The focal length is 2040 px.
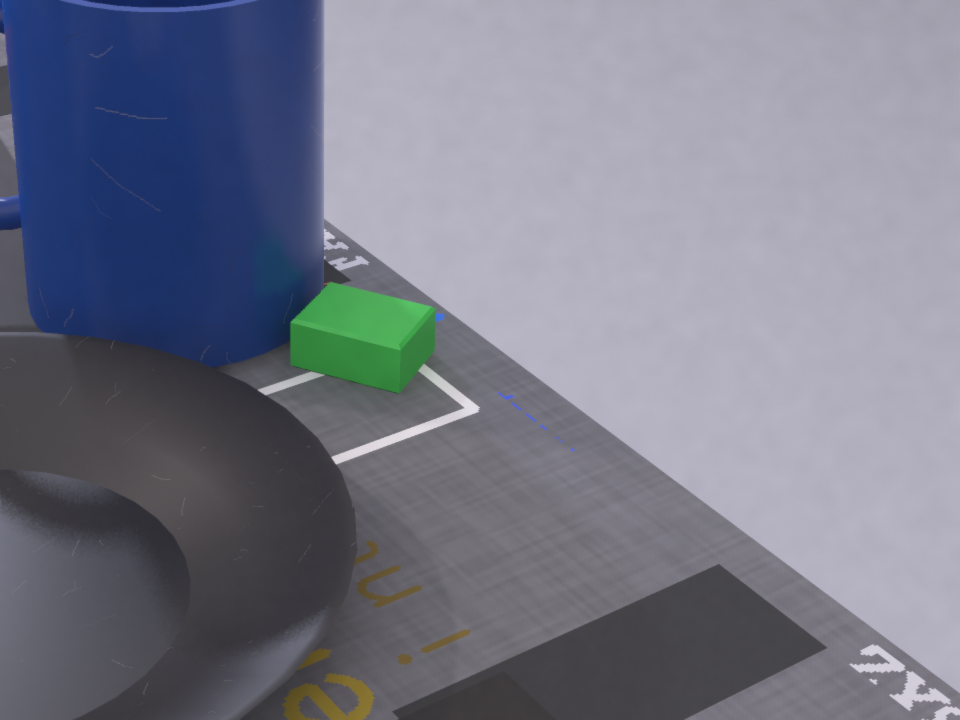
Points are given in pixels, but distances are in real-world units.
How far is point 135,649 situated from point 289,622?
0.130 ft

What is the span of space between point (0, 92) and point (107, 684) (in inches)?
13.31

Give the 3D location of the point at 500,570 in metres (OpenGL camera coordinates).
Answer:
(0.005, -0.054, -0.518)

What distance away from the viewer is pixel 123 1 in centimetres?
61.5

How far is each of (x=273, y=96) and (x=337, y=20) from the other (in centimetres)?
242.2

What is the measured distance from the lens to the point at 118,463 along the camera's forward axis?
1.767ft

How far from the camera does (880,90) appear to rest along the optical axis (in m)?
2.812

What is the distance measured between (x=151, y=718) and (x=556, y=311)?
182.9 centimetres

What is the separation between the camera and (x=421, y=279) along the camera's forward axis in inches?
91.08

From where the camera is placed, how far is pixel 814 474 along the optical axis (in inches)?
79.45

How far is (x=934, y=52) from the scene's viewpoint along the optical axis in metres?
2.933

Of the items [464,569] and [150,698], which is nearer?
[150,698]

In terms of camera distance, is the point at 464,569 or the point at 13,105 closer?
the point at 464,569

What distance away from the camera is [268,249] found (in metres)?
0.581

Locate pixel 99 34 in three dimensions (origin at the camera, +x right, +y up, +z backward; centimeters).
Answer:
(-10.0, 8.5, -53.4)

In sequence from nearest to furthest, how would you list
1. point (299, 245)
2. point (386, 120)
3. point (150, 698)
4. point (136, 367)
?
1. point (150, 698)
2. point (136, 367)
3. point (299, 245)
4. point (386, 120)

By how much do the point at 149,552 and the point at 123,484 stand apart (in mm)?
29

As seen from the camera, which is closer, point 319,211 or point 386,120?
point 319,211

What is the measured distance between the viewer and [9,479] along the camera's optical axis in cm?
53.6

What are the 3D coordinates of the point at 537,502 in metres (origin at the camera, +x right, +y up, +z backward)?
(0.015, -0.038, -0.544)

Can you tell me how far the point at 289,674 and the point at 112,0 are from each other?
0.252 meters

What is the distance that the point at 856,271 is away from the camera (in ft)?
7.785

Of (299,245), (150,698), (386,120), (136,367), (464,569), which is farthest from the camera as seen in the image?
(386,120)
